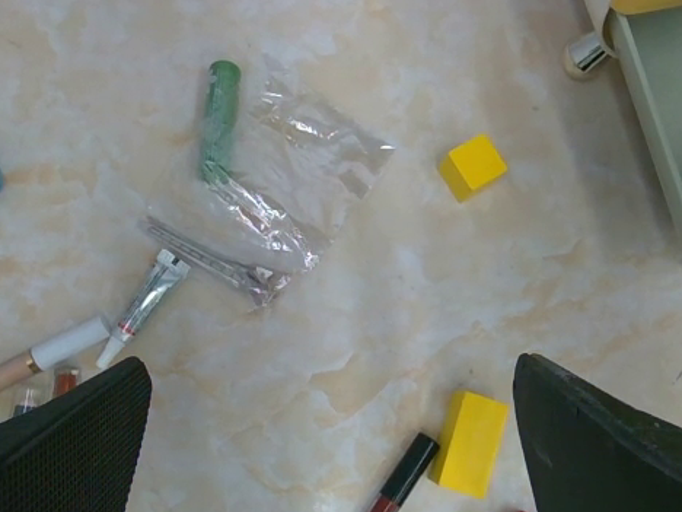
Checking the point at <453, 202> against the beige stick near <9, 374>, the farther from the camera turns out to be the point at <453, 202>.
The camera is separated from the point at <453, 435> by 31.7 cm.
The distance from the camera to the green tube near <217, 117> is 35.3 cm.
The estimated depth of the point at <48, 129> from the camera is 35.9 cm.
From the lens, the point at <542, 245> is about 36.8 cm away.
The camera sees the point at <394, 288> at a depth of 35.6 cm.
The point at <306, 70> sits 38.0 cm from the camera.
